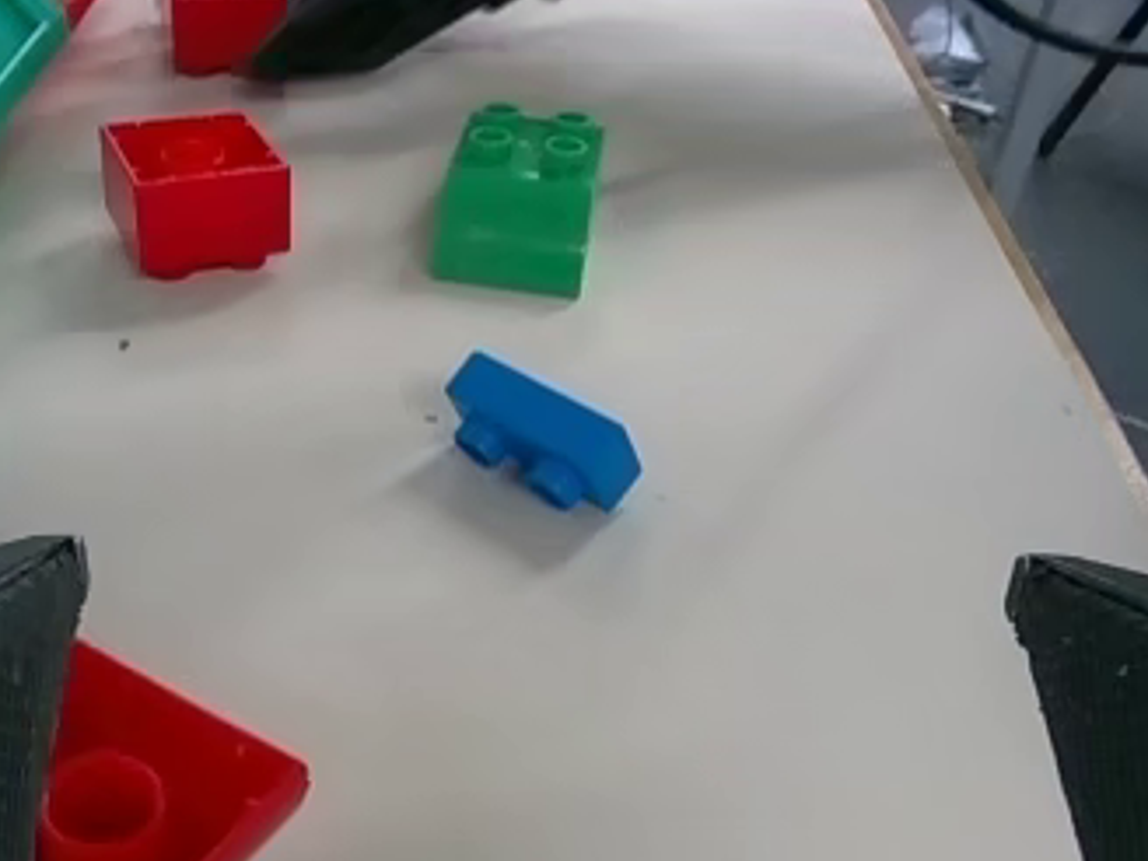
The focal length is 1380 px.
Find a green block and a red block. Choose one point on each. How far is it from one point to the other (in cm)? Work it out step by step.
Green block: at (519, 176), depth ≈ 27.9 cm
Red block: at (194, 183), depth ≈ 26.8 cm
Difference in the image plane ≈ 6.4 cm
Depth difference = 27.9 − 26.8 = 1.1 cm
Straight-line distance = √(difference in the image plane² + depth difference²) = √(6.4² + 1.1²) = 6.5 cm
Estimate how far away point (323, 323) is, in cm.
26.7
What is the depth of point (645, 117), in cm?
35.1
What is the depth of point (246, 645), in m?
0.19
